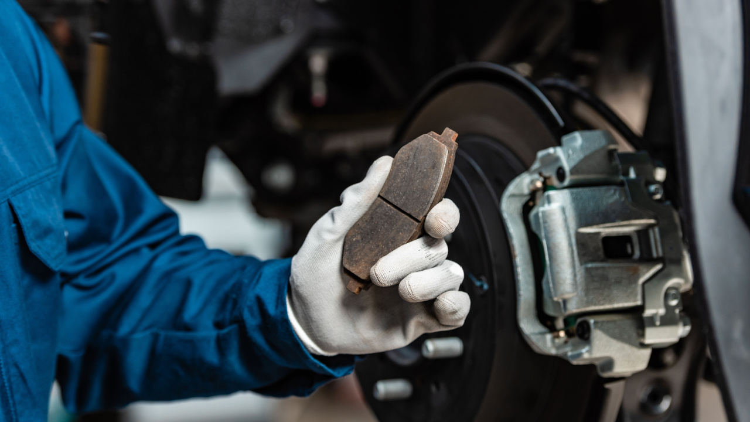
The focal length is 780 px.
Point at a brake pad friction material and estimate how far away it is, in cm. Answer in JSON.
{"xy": [399, 204], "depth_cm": 57.9}
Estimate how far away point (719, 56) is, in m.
0.578
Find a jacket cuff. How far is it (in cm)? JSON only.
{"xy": [284, 336], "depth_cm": 66.7}
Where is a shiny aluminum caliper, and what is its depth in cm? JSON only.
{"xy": [595, 254], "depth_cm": 62.4}
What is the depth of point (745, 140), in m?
0.569
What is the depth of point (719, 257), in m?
0.566
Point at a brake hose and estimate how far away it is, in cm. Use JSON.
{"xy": [595, 106], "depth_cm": 77.6}
